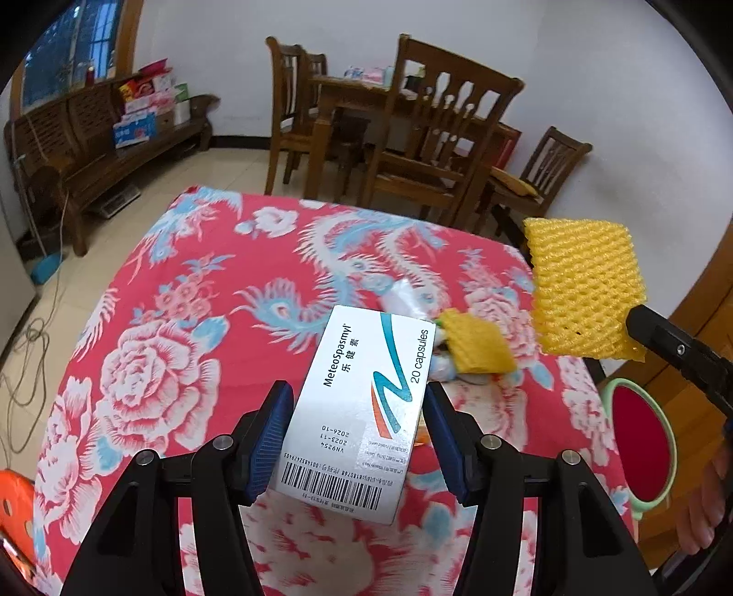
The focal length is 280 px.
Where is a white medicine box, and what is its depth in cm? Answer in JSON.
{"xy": [366, 404], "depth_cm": 10.7}
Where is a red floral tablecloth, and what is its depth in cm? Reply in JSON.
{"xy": [183, 321], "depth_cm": 20.6}
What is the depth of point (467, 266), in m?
0.36
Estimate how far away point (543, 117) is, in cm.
135.5
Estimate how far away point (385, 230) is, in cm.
37.5
